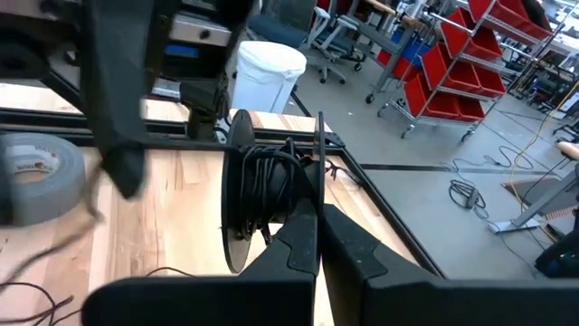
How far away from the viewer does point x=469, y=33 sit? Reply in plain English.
The distance from the camera to point x=469, y=33 is 255.6 cm.
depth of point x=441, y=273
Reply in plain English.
The camera sees point x=441, y=273 at a depth of 53.6 cm.
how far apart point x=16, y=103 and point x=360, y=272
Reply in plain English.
The real-world distance between point x=16, y=103 and point x=360, y=272 is approximately 70.6 cm.
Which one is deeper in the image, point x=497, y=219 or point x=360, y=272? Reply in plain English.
Out of point x=360, y=272 and point x=497, y=219, the one further from the camera is point x=497, y=219.
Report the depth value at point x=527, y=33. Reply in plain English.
The range from the camera to point x=527, y=33 is 283.8 cm.
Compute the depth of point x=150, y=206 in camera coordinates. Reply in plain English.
The distance between the camera and point x=150, y=206 comes out to 46.2 cm.
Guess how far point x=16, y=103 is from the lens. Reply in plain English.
Judging by eye, point x=16, y=103 is 52.7 cm from the camera.
